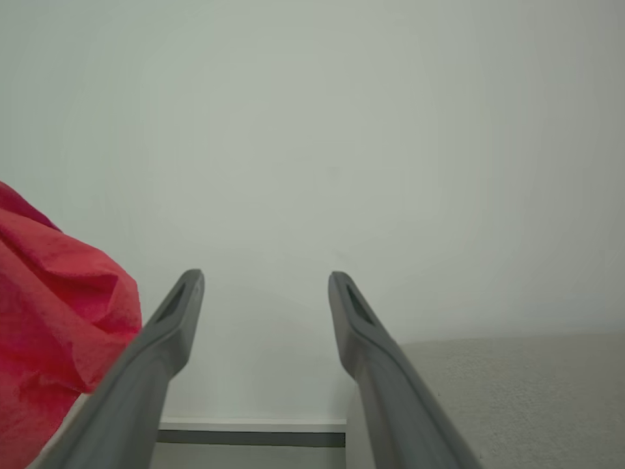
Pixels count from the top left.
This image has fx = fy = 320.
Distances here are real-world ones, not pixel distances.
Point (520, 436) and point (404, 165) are 39.8 centimetres apart.
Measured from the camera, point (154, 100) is 51.9 centimetres away.
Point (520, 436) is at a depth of 29.8 centimetres.
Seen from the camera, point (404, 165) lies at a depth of 55.5 centimetres.
